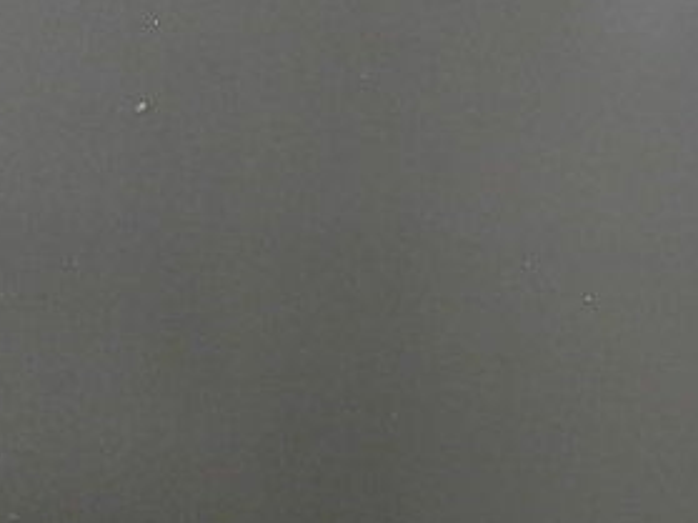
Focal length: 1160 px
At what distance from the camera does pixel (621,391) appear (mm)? 393mm, roughly.
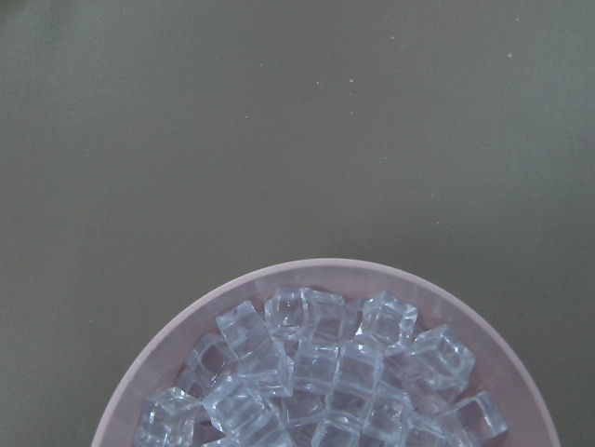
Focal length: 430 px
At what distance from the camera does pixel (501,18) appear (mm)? 338mm, roughly.
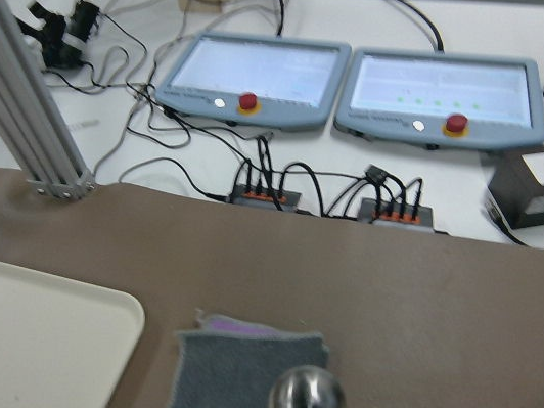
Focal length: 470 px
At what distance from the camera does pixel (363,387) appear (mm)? 393mm, roughly.
